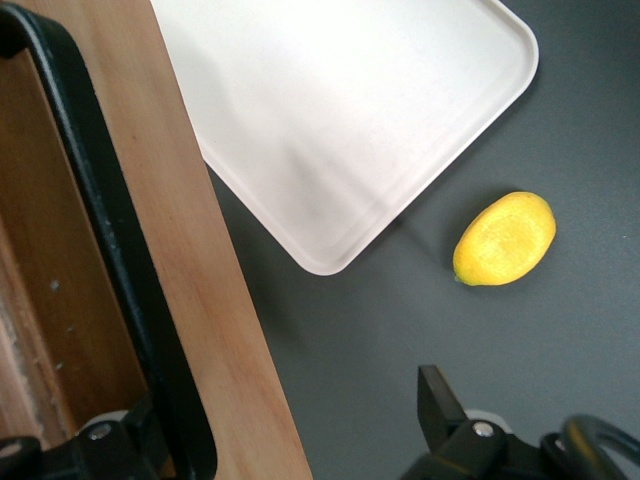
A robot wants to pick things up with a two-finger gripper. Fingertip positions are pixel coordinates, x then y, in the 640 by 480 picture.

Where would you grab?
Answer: [[460, 212], [537, 270]]

